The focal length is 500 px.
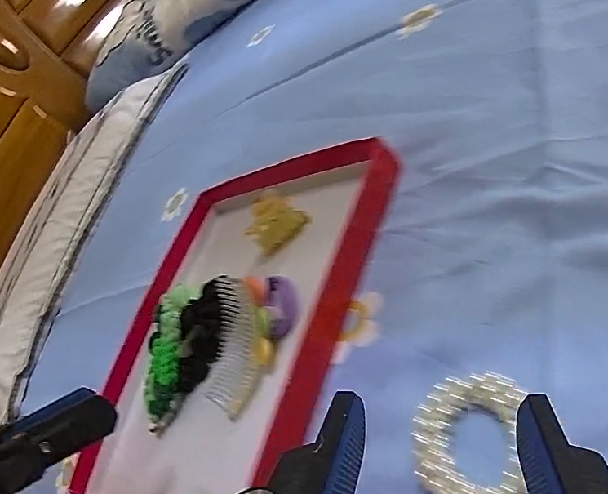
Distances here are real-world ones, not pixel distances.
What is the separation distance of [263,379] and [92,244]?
0.521 meters

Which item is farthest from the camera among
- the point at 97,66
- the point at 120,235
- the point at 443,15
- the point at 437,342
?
the point at 97,66

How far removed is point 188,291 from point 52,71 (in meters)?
1.050

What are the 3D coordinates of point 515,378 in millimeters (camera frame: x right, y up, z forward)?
(84, -53, 185)

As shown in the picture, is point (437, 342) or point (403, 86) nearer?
point (437, 342)

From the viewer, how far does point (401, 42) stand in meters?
0.416

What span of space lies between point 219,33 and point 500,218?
0.824 m

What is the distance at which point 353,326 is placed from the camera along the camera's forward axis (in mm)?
266

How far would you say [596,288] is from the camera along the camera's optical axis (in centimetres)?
18.1

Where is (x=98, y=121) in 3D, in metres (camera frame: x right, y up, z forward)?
(-0.420, 0.246, 0.923)

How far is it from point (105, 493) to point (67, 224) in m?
0.514

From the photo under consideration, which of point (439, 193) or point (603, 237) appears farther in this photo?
point (439, 193)

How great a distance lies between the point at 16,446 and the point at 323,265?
20.9cm

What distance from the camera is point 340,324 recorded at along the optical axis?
10.53 inches

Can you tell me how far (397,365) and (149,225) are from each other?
41.6 cm

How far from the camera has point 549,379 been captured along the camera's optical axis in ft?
0.571

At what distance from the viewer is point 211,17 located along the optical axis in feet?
2.965

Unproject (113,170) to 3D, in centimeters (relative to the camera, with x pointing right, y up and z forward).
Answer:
(-32.9, 12.9, 80.4)

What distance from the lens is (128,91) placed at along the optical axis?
88.5cm

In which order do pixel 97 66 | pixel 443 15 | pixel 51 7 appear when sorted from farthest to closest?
pixel 51 7, pixel 97 66, pixel 443 15

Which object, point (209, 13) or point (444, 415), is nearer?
point (444, 415)

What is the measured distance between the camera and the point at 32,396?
1.942ft

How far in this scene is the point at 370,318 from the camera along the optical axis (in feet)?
0.858
